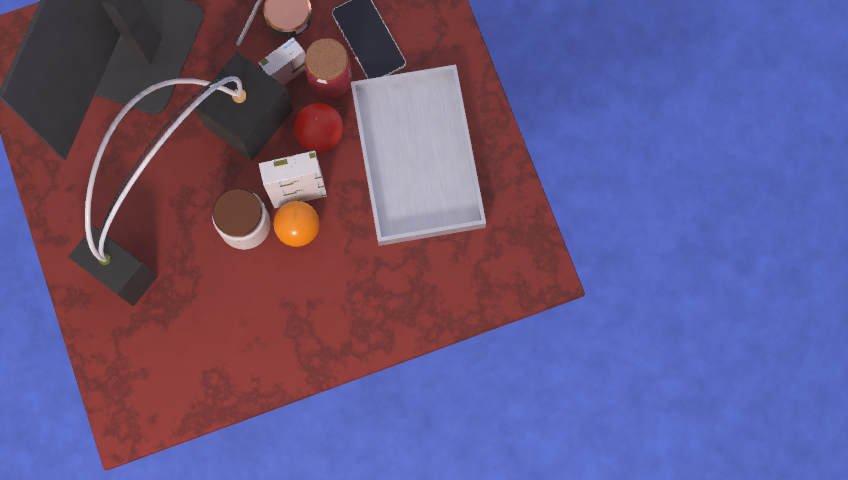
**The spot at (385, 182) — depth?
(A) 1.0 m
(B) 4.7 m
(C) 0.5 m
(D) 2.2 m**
D

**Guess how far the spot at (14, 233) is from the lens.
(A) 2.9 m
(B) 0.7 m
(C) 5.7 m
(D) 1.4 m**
A

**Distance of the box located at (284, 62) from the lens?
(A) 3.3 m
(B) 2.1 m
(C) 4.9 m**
B

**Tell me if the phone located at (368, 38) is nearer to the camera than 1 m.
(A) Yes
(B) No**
B

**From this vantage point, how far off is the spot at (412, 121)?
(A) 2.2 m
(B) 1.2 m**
A

